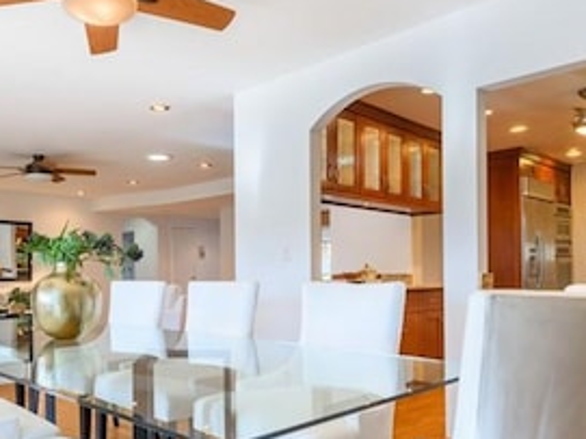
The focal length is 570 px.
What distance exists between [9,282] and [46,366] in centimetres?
681

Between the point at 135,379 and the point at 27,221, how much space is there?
7.47 metres

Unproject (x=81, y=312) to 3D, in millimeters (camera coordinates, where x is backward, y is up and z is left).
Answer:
(-2570, -453, 1034)

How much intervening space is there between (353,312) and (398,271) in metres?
3.93

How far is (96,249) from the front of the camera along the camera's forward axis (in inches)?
101

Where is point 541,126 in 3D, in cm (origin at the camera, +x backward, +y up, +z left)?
(-559, 76, -209)

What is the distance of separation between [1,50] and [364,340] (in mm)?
2590

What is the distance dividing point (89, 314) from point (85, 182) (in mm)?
5647

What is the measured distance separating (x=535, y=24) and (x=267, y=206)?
184 cm

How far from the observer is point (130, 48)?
332cm

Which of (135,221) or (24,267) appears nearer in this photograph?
(24,267)

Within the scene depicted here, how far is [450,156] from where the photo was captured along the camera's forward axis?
319cm

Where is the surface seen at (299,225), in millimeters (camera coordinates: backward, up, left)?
(-3865, -62, -7)

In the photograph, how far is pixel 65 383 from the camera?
174 centimetres

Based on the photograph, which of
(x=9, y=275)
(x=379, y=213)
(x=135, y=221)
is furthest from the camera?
(x=135, y=221)

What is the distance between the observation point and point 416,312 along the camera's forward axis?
522cm

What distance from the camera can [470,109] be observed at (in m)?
3.14

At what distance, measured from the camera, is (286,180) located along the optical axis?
394 centimetres

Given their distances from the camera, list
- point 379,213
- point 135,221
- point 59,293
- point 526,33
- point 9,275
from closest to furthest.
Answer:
point 59,293, point 526,33, point 379,213, point 9,275, point 135,221

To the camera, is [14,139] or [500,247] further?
[500,247]

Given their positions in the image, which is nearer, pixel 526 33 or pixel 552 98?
pixel 526 33

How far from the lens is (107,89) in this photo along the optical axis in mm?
3989

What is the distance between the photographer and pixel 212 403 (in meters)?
1.56
